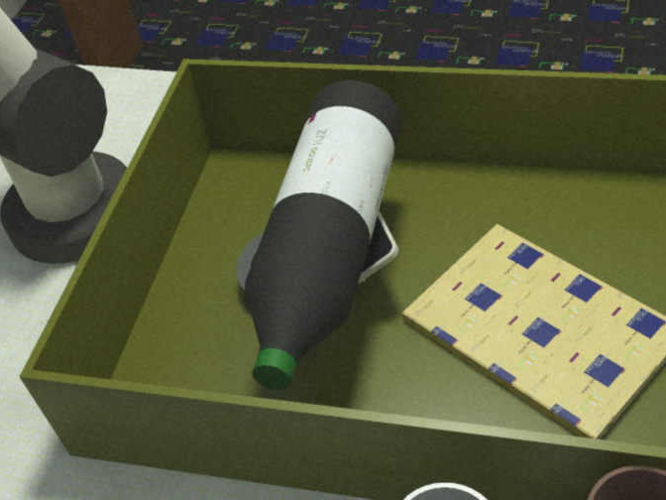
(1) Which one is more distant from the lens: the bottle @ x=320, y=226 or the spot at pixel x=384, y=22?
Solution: The spot at pixel x=384, y=22.
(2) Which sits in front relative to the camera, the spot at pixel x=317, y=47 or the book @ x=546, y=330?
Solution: The book @ x=546, y=330.
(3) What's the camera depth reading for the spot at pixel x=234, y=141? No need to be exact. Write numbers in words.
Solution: One thousand thirty-nine millimetres.
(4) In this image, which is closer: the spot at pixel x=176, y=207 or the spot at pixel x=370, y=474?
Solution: The spot at pixel x=370, y=474.
